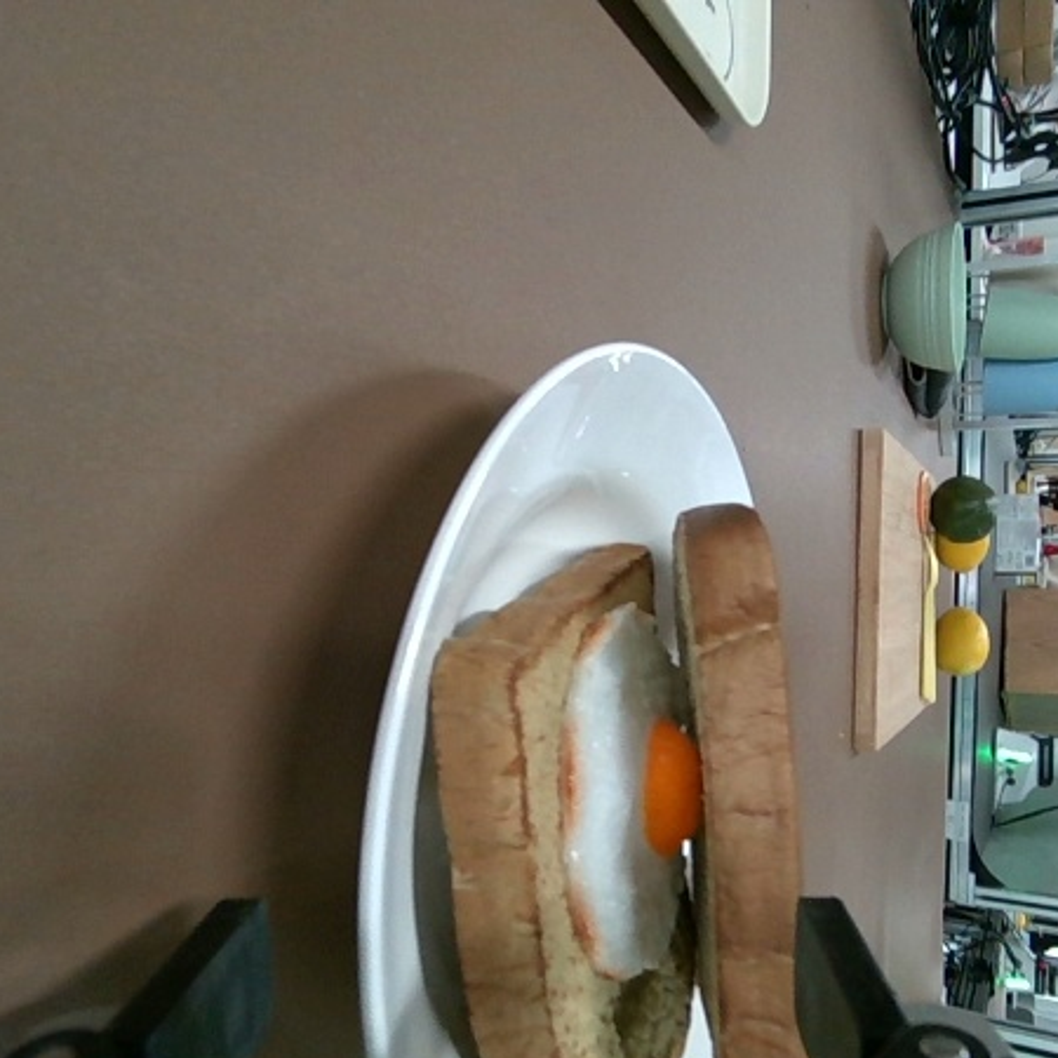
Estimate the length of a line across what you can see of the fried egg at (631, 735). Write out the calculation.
True size ≈ 9.0 cm
Opposite edges: (631, 605), (631, 976)
Size in pixels = 976 - 605 = 371 px
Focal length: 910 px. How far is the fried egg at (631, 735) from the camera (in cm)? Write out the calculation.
Depth = focal length * true size / size in pixels = 910 * 9.0 / 371 = 22.1 cm
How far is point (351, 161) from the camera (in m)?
0.18
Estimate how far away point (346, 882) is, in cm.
18.6
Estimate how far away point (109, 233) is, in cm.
13.6
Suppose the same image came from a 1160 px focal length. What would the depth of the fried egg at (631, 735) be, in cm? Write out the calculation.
Depth = focal length * true size / size in pixels = 1160 * 9.0 / 371 = 28.1 cm
